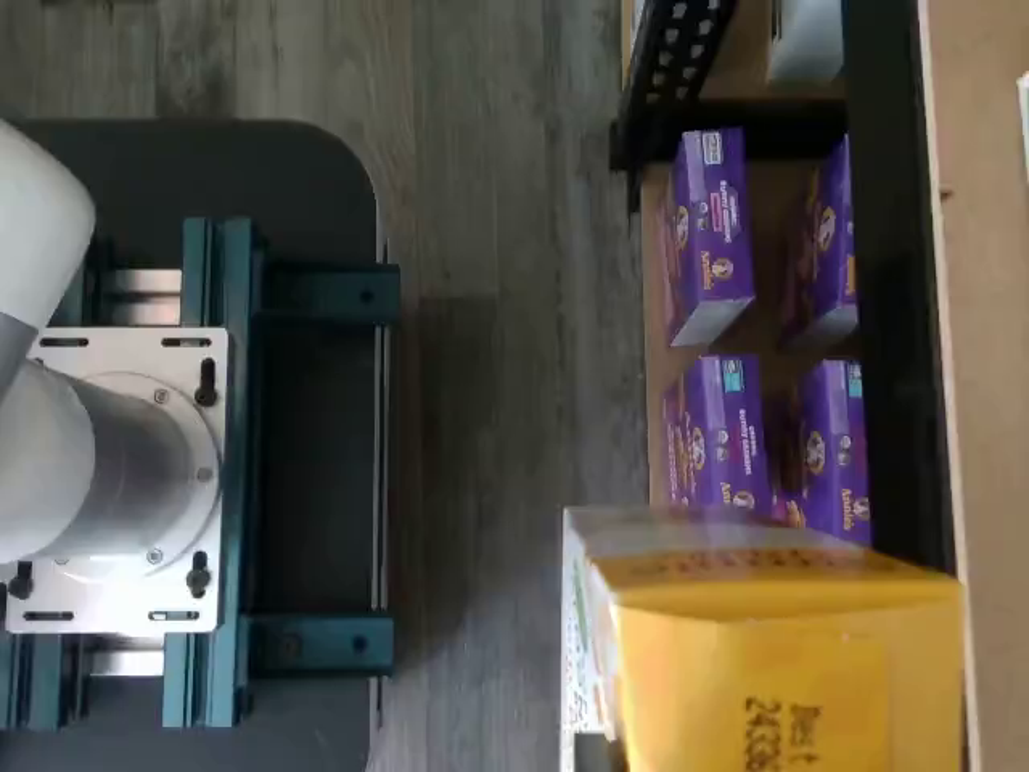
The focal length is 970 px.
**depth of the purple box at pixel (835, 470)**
Approximately 73.0 centimetres.

